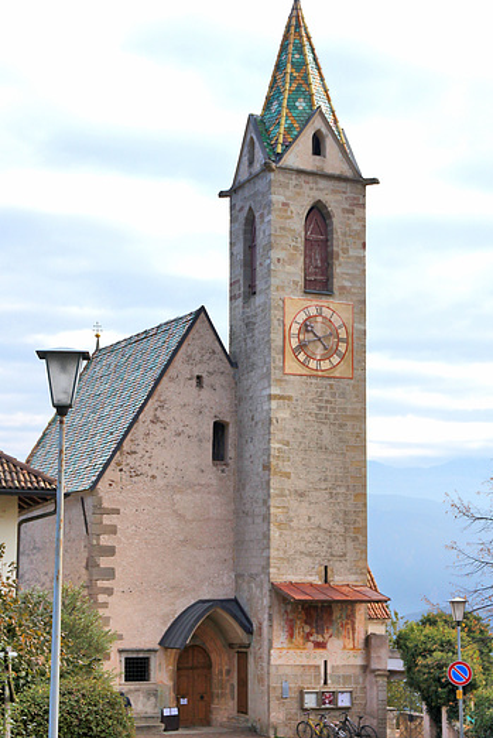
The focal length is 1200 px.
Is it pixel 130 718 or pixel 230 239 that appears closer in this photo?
pixel 130 718

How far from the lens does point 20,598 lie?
18.9 m

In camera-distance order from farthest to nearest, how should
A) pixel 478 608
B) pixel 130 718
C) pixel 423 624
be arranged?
pixel 423 624, pixel 478 608, pixel 130 718

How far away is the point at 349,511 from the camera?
3810 cm

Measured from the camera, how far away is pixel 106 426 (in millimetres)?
40097

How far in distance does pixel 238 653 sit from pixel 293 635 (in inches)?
95.6

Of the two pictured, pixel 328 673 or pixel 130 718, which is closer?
pixel 130 718

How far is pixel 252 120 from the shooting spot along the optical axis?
40.3 metres

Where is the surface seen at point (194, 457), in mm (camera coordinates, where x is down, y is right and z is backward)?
(2842, -1682, -38684)

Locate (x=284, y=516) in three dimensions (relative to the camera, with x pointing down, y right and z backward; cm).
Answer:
(453, 117, -3686)

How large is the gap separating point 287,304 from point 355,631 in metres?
10.4

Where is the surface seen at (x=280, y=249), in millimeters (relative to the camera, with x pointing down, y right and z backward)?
(-3773, 1071, -38072)

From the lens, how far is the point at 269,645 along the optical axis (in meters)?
35.9

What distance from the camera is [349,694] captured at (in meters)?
36.7

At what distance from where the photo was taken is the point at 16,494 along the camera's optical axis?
24.6 metres

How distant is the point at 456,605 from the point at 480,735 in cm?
294

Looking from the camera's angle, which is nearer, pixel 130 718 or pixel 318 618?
pixel 130 718

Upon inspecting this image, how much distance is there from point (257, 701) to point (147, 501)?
276 inches

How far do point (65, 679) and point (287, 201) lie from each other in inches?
900

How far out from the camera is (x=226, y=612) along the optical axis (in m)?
37.2

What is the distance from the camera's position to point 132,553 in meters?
37.4

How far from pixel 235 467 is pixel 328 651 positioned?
6641mm

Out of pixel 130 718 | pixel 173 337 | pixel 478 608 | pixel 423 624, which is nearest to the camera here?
pixel 130 718
